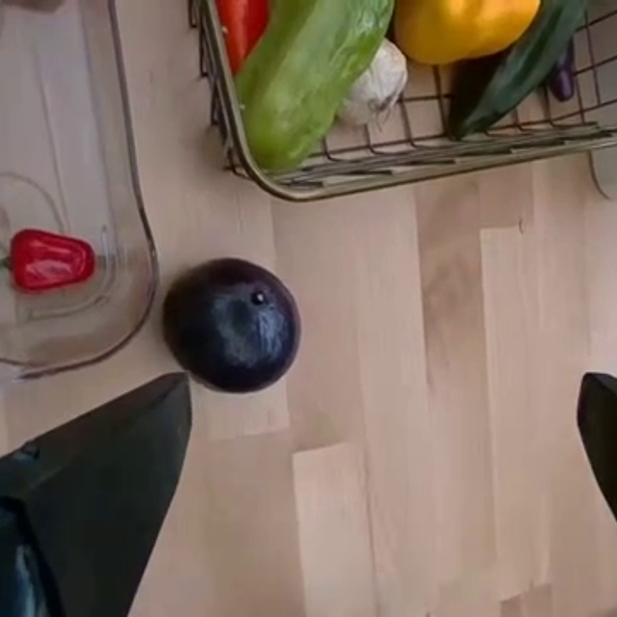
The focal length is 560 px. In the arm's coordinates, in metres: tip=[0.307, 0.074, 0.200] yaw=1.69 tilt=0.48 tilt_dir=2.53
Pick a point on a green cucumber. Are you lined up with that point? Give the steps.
Green cucumber: pixel (312, 53)
Spot straight below the gripper: (250, 347)
Error right in the picture ≈ 0.023 m
Error up in the picture ≈ 0.129 m
Picture right, in the arm's axes = (cos(yaw), sin(yaw)) = (cos(1.69), sin(1.69)) = (-0.119, 0.993)
Picture up, in the arm's axes = (-sin(yaw), cos(yaw)) = (-0.993, -0.119)
Move = error right · picture right + error up · picture up = 0.023 · (-0.119, 0.993) + 0.129 · (-0.993, -0.119) = (-0.131, 0.007) m
Target = tip + move = (0.307, 0.074) + (-0.131, 0.007) = (0.176, 0.081) m
Distance to move = √((-0.131)² + 0.007²) = 0.131 m
Lined up (within 0.02 m)? 0.131 ≥ 0.02, so no
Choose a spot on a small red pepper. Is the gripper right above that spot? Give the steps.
Small red pepper: pixel (50, 263)
Spot straight below the gripper: (250, 347)
Error right in the picture ≈ -0.087 m
Error up in the picture ≈ 0.038 m
Picture right, in the arm's axes = (cos(yaw), sin(yaw)) = (cos(1.69), sin(1.69)) = (-0.119, 0.993)
Picture up, in the arm's axes = (-sin(yaw), cos(yaw)) = (-0.993, -0.119)
Move = error right · picture right + error up · picture up = -0.087 · (-0.119, 0.993) + 0.038 · (-0.993, -0.119) = (-0.027, -0.091) m
Target = tip + move = (0.307, 0.074) + (-0.027, -0.091) = (0.280, -0.017) m
Distance to move = √((-0.027)² + (-0.091)²) = 0.095 m
Lined up (within 0.02 m)? 0.095 ≥ 0.02, so no
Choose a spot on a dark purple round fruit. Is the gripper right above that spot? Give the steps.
Dark purple round fruit: pixel (228, 309)
Spot straight below the gripper: (250, 347)
Error right in the picture ≈ -0.010 m
Error up in the picture ≈ 0.017 m
Picture right, in the arm's axes = (cos(yaw), sin(yaw)) = (cos(1.69), sin(1.69)) = (-0.119, 0.993)
Picture up, in the arm's axes = (-sin(yaw), cos(yaw)) = (-0.993, -0.119)
Move = error right · picture right + error up · picture up = -0.010 · (-0.119, 0.993) + 0.017 · (-0.993, -0.119) = (-0.016, -0.012) m
Target = tip + move = (0.307, 0.074) + (-0.016, -0.012) = (0.291, 0.062) m
Distance to move = √((-0.016)² + (-0.012)²) = 0.02000 m
Lined up (within 0.02 m)? 0.02000 ≥ 0.02, so no
